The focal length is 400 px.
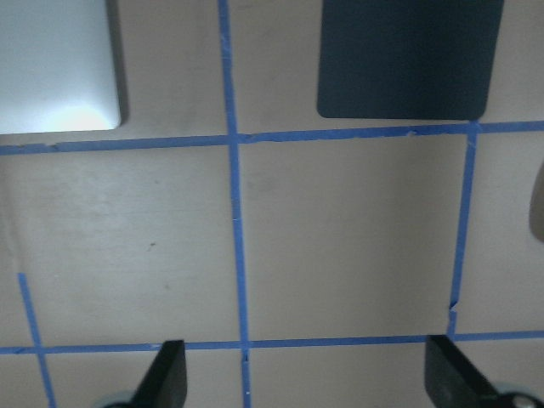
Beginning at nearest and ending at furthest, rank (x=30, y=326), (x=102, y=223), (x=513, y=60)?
(x=513, y=60) → (x=102, y=223) → (x=30, y=326)

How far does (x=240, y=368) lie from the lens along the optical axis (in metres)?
0.47

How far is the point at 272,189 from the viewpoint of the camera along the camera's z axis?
410 mm

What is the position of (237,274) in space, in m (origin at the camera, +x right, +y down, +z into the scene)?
(-0.040, 0.079, 0.439)

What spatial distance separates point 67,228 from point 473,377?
420mm

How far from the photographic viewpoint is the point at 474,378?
4.46 inches

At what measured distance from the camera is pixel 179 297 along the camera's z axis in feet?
1.47

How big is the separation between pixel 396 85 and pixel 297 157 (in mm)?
117

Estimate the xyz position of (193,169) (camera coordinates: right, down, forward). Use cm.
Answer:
(-8.2, -3.5, 40.5)

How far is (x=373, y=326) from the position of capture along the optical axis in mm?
456

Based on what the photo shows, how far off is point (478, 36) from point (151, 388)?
15.58 inches

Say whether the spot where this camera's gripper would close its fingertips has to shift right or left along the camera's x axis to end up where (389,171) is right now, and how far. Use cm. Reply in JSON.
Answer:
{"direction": "right", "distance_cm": 10.6}

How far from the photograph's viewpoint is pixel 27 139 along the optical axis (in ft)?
1.31

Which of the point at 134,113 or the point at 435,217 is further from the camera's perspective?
the point at 435,217

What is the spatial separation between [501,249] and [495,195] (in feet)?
0.21

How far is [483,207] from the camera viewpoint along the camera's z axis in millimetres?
413

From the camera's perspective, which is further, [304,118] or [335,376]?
[335,376]

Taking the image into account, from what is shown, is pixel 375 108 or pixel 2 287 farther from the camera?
pixel 2 287

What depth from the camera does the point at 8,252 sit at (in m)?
0.43

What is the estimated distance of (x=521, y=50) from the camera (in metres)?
0.37

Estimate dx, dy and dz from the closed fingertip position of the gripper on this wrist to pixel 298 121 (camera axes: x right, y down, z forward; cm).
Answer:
(1.3, -13.9, 23.0)

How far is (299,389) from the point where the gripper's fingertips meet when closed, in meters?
0.36

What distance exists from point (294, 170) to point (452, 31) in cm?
19.4

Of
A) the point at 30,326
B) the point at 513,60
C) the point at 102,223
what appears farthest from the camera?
the point at 30,326

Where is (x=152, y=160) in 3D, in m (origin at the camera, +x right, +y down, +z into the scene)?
(-0.123, -0.045, 0.403)

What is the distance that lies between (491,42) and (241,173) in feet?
0.88

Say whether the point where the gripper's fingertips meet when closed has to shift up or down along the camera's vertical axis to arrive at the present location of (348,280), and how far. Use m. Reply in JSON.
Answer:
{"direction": "down", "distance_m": 0.027}
